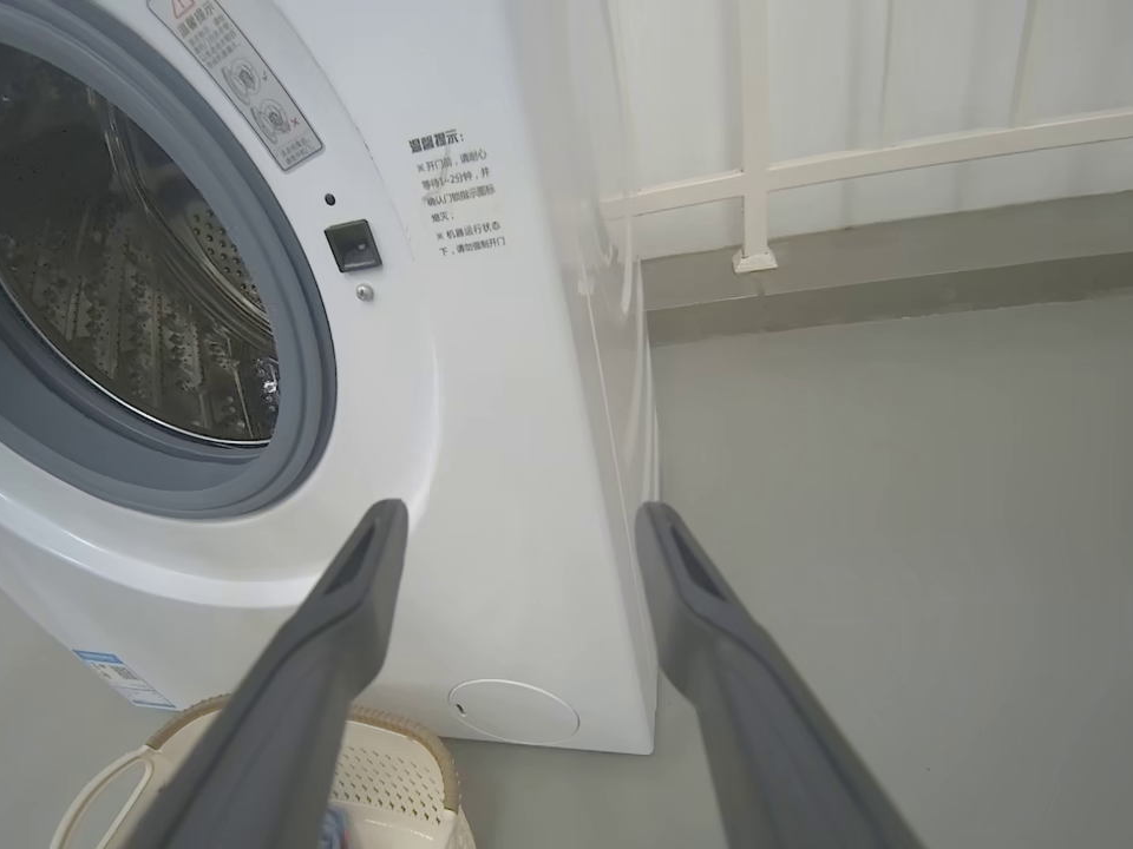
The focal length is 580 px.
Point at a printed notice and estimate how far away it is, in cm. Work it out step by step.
Position in the image: (450, 157)
Edges: (421, 194), (497, 191)
Apparent span = √((497 − 421)² + (194 − 191)²) = 76 px
Physical span ≈ 3.1 cm
Depth = focal length × physical span ÷ apparent span = 580 × 3.1 ÷ 76 = 23.7 cm
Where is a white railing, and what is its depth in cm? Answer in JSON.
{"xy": [1089, 127], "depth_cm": 82.3}
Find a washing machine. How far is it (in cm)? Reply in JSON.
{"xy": [30, 169], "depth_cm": 51.0}
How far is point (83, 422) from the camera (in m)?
0.46
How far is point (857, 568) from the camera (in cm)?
59.1
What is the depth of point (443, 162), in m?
0.22
